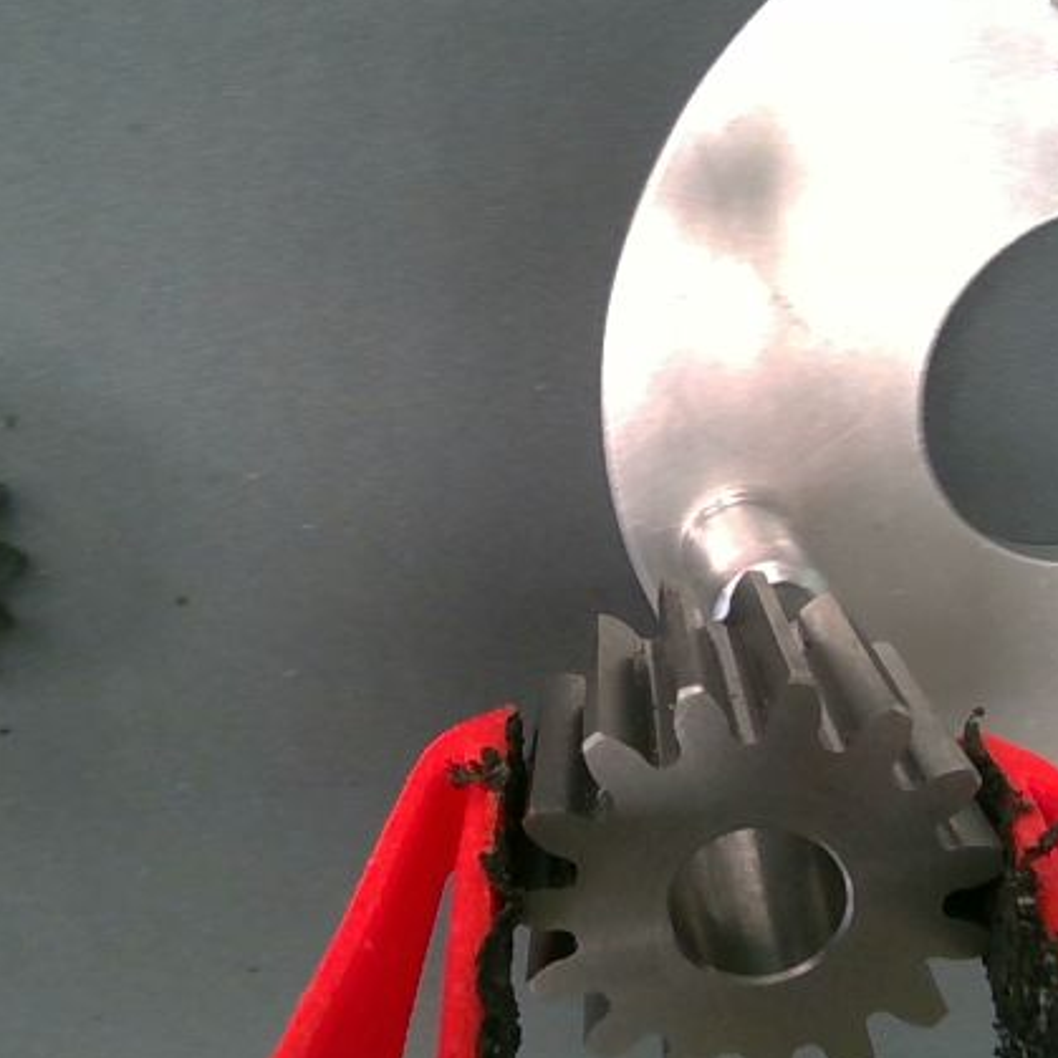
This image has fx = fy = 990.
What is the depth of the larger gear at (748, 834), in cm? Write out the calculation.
Real size ≈ 3.8 cm
Endpoints: (536, 841), (988, 827)
Size in the image = sqrt((988 - 536)^2 + (841 - 827)^2) = 452 px
Distance from the camera = focal length * real size / size in the image = 990 * 3.8 / 452 = 8.3 cm
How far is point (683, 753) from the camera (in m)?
0.078
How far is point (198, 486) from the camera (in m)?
0.145
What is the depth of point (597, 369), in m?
0.143
